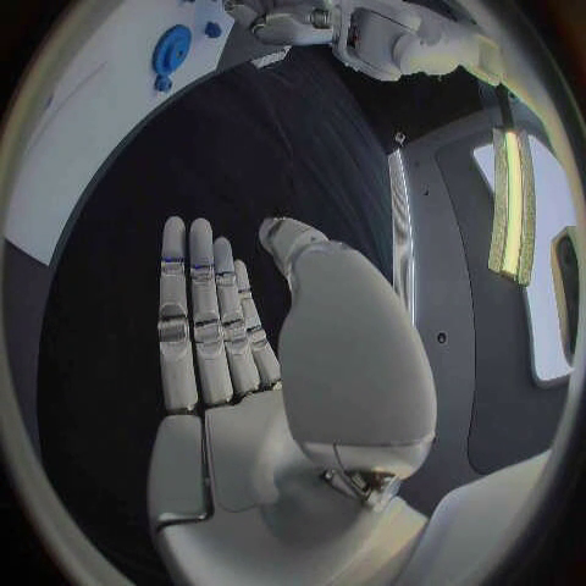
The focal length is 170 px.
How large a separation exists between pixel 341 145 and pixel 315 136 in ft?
0.964

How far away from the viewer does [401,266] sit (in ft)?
4.060

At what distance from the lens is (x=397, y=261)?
1.255m

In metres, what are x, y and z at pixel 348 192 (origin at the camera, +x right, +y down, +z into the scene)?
(0.400, -0.542, 0.989)

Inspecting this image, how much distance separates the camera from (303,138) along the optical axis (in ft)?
2.646

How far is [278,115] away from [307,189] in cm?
41.1

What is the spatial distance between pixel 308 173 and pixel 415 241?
47.12 inches

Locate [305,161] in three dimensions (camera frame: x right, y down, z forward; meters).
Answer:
(0.092, -0.576, 0.793)

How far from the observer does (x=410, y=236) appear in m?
1.316

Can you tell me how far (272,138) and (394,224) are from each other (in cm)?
131.6

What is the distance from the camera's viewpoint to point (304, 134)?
816mm

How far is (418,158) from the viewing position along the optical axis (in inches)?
54.95

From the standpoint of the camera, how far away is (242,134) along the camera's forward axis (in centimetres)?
58.8

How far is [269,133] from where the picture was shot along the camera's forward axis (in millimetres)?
671

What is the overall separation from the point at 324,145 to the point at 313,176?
0.303m

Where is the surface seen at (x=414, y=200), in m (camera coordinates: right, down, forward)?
(1.340, -0.789, 1.355)

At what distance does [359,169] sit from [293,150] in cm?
71.9

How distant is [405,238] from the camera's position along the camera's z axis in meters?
1.310
